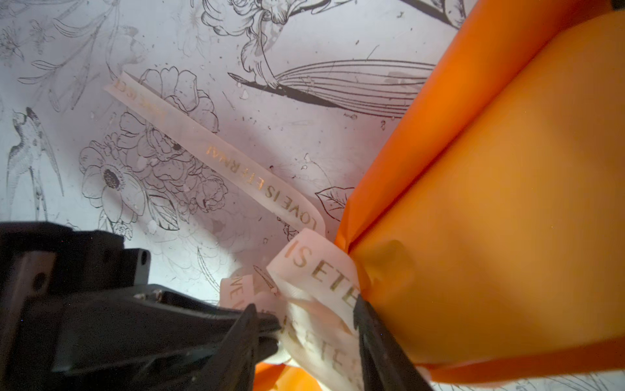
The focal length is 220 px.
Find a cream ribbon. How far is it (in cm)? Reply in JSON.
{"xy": [263, 186], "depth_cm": 17.6}
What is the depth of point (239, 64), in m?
0.179
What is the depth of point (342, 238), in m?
0.114
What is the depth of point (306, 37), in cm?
16.4
